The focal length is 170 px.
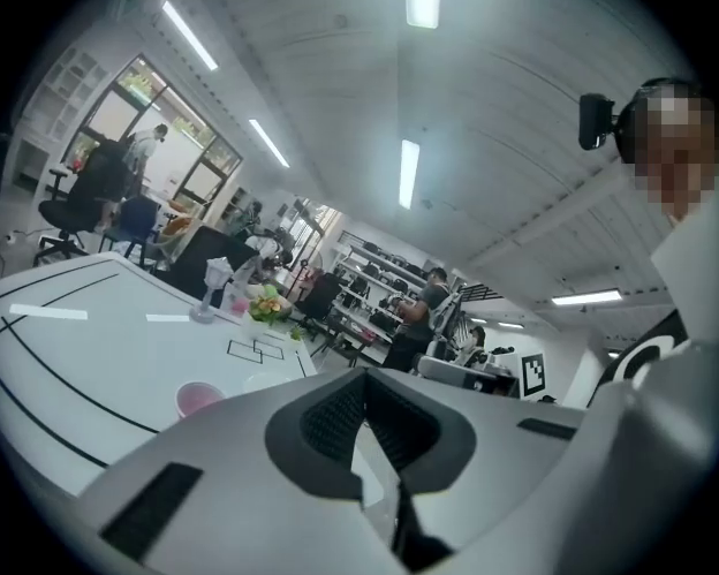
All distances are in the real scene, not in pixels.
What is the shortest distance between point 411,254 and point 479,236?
161.0 cm

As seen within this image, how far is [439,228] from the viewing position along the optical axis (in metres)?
2.89

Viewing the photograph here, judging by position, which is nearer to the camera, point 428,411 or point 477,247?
point 428,411

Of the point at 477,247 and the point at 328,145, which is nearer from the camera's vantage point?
the point at 328,145

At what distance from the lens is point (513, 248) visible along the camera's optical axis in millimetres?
2041

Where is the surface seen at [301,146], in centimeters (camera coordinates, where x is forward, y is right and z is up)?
(255.2, -106.1, 254.4)

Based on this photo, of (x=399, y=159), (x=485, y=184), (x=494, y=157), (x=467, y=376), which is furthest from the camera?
(x=399, y=159)

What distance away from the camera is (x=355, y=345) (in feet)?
7.69

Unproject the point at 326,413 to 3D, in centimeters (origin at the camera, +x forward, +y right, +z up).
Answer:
(7.1, -1.5, -5.9)

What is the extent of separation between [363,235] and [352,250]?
74.0 cm

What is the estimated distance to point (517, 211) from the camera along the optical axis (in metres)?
1.59

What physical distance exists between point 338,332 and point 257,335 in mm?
1977

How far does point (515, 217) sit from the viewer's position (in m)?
1.69

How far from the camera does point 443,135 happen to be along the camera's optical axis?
4.352 feet

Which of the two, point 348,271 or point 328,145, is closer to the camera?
point 328,145

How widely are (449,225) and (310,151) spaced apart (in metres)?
2.82

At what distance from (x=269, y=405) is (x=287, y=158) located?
13.610 feet

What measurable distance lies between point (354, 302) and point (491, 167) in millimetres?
3066

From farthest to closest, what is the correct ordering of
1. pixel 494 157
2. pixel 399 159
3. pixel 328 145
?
1. pixel 328 145
2. pixel 399 159
3. pixel 494 157

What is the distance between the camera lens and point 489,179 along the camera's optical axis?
1484 mm

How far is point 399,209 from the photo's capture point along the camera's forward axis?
9.949ft

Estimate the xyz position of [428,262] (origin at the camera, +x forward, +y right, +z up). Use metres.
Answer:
(3.795, 1.564, 0.578)

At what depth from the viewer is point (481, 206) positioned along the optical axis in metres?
1.92
